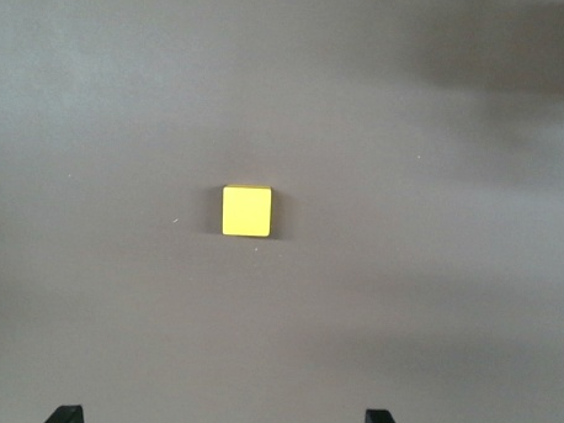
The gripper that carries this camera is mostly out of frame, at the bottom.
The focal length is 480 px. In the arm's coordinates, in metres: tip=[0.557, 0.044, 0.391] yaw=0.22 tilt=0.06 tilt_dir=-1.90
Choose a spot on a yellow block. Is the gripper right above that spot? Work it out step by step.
Yellow block: at (245, 202)
Going straight down, the gripper lands at: (258, 241)
Error right in the picture ≈ -0.011 m
Error up in the picture ≈ 0.048 m
Picture right, in the arm's axes = (cos(yaw), sin(yaw)) = (cos(0.22), sin(0.22)) = (0.976, 0.218)
Picture up, in the arm's axes = (-sin(yaw), cos(yaw)) = (-0.218, 0.976)
Move = error right * picture right + error up * picture up = -0.011 * (0.976, 0.218) + 0.048 * (-0.218, 0.976) = (-0.021, 0.044) m
Goal = tip + move = (0.557, 0.044) + (-0.021, 0.044) = (0.536, 0.088) m
Distance to move = sqrt((-0.021)^2 + 0.044^2) = 0.049 m
Lined up (within 0.02 m)? 0.049 >= 0.02, so no
